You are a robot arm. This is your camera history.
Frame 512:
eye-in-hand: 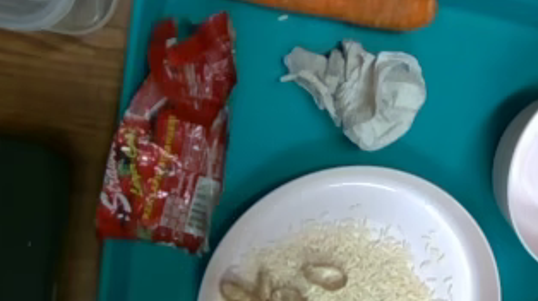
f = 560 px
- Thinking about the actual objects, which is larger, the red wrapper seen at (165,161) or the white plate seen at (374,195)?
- The white plate.
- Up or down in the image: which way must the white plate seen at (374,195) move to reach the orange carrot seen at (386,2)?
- Up.
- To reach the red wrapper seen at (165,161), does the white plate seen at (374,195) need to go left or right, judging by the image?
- Left.
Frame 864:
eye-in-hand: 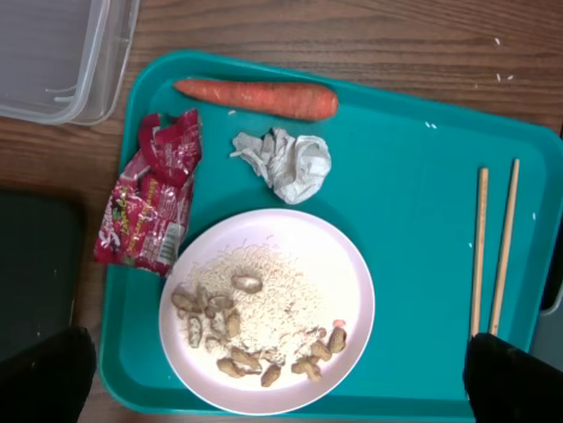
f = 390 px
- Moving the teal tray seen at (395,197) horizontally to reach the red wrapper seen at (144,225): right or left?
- Left.
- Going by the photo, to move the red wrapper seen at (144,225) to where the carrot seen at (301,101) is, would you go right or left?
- Right.
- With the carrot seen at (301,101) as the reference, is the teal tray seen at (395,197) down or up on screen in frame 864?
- Down.
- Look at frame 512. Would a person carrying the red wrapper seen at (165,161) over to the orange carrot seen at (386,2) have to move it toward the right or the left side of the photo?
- Right.
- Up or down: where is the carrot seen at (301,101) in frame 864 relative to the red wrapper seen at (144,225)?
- Up.
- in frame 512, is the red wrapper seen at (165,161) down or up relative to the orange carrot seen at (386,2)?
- Down.
